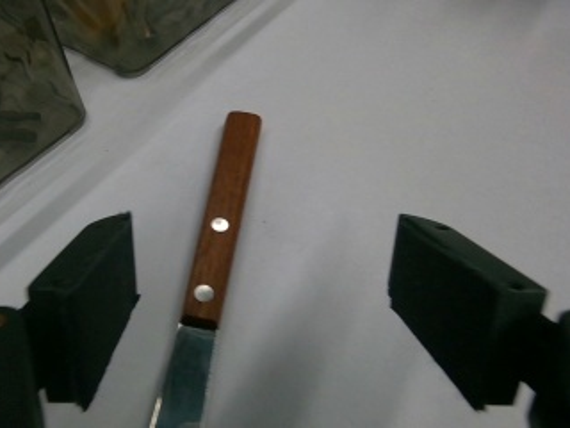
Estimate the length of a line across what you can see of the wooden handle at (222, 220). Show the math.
Physical span ≈ 1.4 cm
Edges: (203, 216), (239, 224)
Span in pixels = √((239 - 203)² + (224 - 216)²) = 37 px
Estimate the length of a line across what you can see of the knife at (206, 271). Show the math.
Physical span ≈ 1.3 cm
Edges: (192, 268), (229, 277)
Span in pixels = √((229 - 192)² + (277 - 268)²) = 38 px
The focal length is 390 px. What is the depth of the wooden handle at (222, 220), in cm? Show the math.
Distance = focal length · physical span / span in pixels = 390 · 1.4 / 37 = 14.8 cm
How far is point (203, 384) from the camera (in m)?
0.117
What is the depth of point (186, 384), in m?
0.117
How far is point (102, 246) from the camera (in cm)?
8.0
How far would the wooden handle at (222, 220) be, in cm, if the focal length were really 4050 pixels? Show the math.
Distance = focal length · physical span / span in pixels = 4050 · 1.4 / 37 = 153.2 cm
